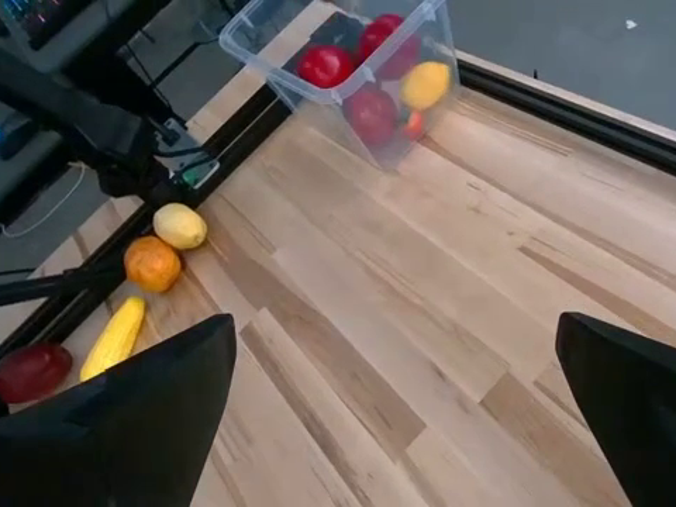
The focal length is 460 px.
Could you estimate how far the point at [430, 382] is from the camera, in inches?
16.2 in
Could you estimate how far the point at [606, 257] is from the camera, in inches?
15.5 in
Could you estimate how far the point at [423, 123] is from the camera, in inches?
21.1 in
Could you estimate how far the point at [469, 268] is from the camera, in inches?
17.6 in
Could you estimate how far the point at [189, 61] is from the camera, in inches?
104.9 in
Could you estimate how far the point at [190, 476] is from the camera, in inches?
3.4 in
